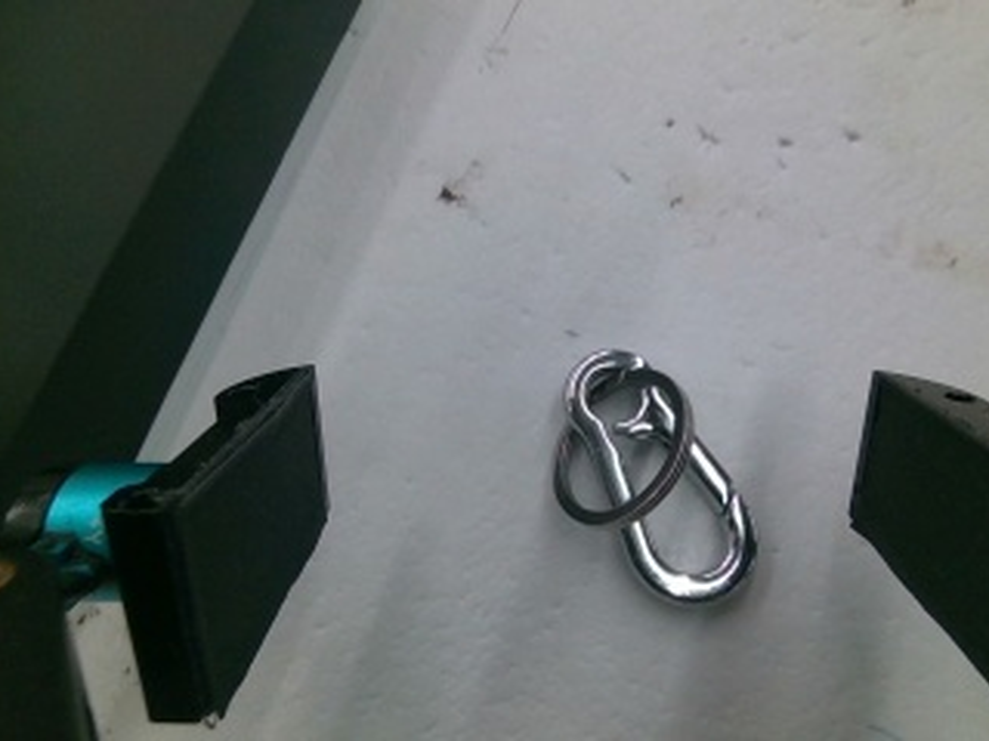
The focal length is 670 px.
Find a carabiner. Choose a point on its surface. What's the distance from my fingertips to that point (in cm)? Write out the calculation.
Where the fingertips would meet: at (579, 414), depth ≈ 11.4 cm
Carabiner: at (616, 368), depth ≈ 12.9 cm
Forward = object depth - fingertip depth = 12.9 - 11.4 = 1.5 cm
Right of the fingertips ≈ 0.8 cm
Down from the fingertips ≈ -0.8 cm
Straight-line distance = √(forward² + right² + down²) = √(1.5² + 0.8² + (-0.8)²) = 1.9 cm
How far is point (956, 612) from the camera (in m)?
0.074
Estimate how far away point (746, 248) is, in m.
0.139
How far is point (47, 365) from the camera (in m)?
0.116
